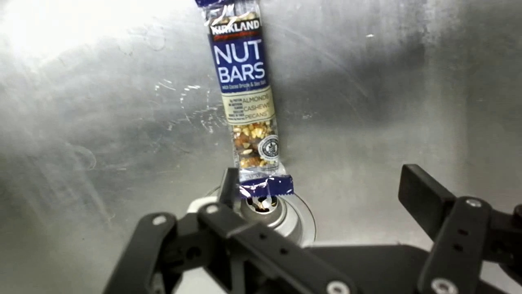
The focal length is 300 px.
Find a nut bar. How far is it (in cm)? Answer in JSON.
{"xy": [245, 94], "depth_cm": 20.6}
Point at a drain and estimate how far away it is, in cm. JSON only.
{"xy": [291, 220], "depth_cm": 29.3}
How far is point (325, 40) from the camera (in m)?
0.20
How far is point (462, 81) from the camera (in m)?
0.20
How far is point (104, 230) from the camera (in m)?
0.29
